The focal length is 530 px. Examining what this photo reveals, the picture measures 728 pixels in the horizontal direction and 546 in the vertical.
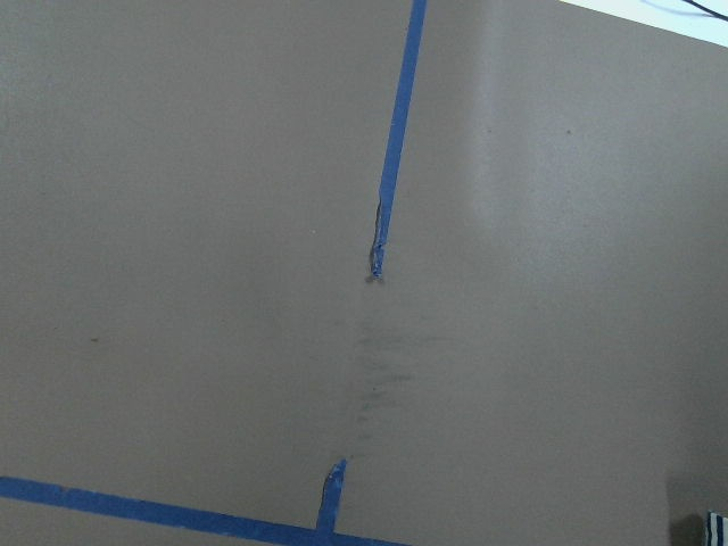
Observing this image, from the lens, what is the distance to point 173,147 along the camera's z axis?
330mm

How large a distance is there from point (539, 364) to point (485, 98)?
18.9 centimetres

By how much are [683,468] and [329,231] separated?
0.26 meters

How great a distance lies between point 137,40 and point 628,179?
34.9 centimetres

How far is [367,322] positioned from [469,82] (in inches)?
7.52

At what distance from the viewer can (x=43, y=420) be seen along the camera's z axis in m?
0.28

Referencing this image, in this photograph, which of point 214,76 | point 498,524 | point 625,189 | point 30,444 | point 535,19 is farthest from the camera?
point 535,19

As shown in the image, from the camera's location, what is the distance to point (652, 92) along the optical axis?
0.40 m

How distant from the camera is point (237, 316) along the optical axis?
1.007 ft

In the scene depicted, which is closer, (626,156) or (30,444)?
(30,444)

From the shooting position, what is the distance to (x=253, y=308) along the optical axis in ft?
1.01

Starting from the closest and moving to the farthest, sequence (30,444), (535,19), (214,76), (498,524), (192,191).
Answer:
(30,444)
(498,524)
(192,191)
(214,76)
(535,19)

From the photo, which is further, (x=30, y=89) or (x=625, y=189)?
(x=625, y=189)

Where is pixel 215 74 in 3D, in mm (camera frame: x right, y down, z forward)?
(-98, -133, 349)

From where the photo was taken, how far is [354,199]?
33.9 cm

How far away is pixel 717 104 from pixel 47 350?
493mm

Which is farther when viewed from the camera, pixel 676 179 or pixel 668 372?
pixel 676 179

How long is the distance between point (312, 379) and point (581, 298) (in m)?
0.18

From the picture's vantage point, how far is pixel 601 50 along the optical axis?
0.40 metres

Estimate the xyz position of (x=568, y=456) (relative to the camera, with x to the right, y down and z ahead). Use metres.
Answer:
(0.120, 0.107, 0.313)

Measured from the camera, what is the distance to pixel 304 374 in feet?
0.99

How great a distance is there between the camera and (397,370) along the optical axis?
0.31m

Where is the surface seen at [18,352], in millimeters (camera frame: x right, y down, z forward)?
(-187, 41, 285)
